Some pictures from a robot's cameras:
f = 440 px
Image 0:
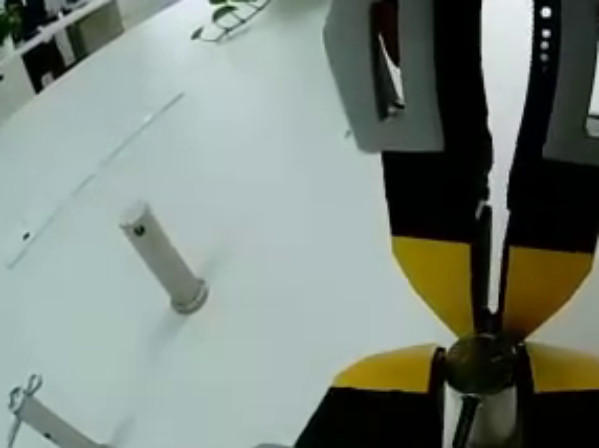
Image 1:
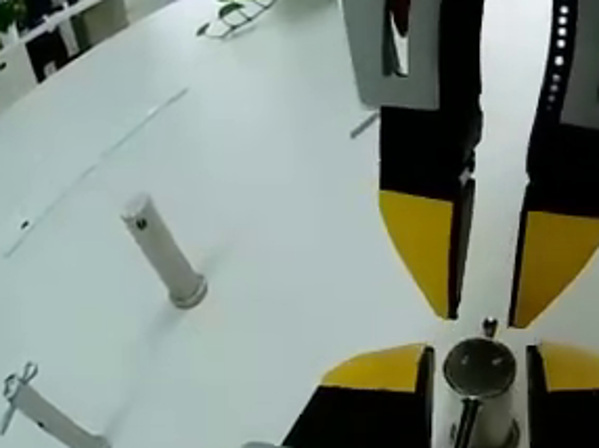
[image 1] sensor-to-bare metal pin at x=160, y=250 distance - 8.9in
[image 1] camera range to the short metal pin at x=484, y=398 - 4.2in
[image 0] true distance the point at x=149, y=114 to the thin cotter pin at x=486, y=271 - 18.4in
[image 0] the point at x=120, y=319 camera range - 10.3in
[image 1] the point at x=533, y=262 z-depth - 3.9in
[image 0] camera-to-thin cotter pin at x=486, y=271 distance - 4.3in
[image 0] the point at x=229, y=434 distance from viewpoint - 7.3in
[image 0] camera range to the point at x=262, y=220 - 11.2in
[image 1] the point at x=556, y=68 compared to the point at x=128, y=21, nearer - the point at x=556, y=68
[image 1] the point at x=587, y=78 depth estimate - 2.9in
